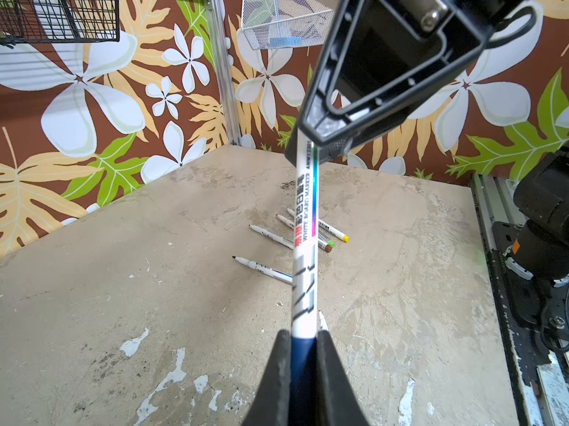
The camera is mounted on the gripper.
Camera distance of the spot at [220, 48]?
71.8 cm
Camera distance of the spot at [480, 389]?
21.9 cm
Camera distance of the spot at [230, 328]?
29.1 cm
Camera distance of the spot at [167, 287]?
34.8 cm
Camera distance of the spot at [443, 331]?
26.5 cm
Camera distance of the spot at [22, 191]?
45.8 cm
